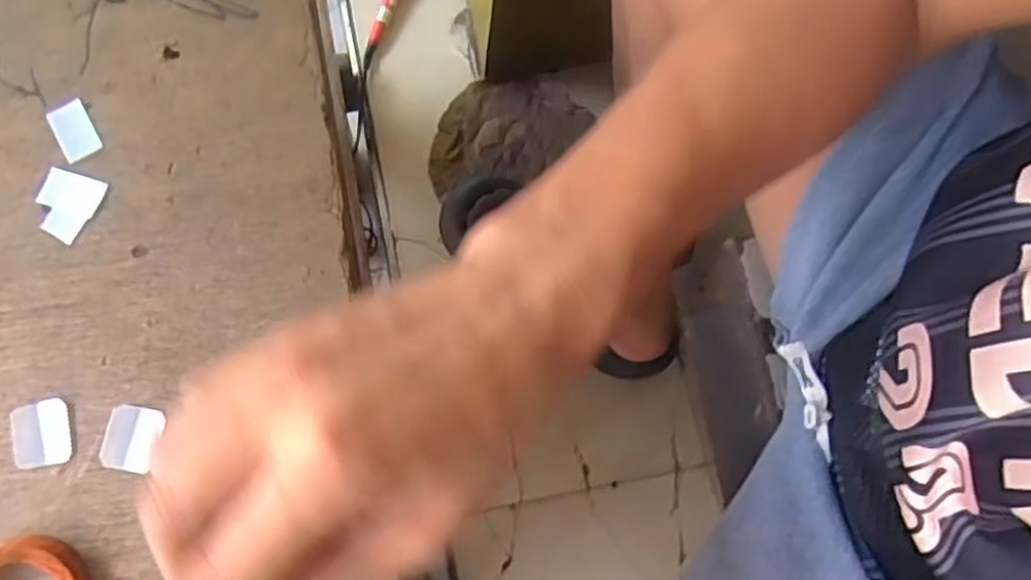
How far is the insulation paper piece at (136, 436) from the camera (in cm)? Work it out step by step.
Endpoints: (142, 406), (123, 473)
Physical span ≈ 2.7 cm
Span in the image = √((142 − 123)² + (473 − 406)²) = 70 px
Focal length ≈ 740 px
Depth = focal length × physical span ÷ span in the image = 740 × 2.7 ÷ 70 = 28.5 cm
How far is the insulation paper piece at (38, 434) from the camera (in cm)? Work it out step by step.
Endpoints: (42, 399), (42, 469)
Physical span ≈ 2.6 cm
Span in the image = 469 − 399 = 70 px
Depth = focal length × physical span ÷ span in the image = 740 × 2.6 ÷ 70 = 27.5 cm
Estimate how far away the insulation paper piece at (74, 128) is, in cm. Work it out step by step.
Endpoints: (60, 105), (87, 159)
Physical span ≈ 2.5 cm
Span in the image = √((87 − 60)² + (159 − 105)²) = 60 px
Depth = focal length × physical span ÷ span in the image = 740 × 2.5 ÷ 60 = 30.8 cm
